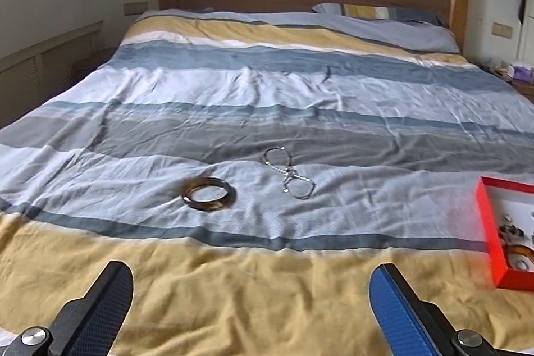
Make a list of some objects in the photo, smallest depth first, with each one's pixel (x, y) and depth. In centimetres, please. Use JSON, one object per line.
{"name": "brown bangle", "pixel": [191, 186], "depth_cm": 53.0}
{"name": "striped pillow", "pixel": [395, 13], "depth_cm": 165.7}
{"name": "wooden nightstand", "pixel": [82, 68], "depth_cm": 182.6}

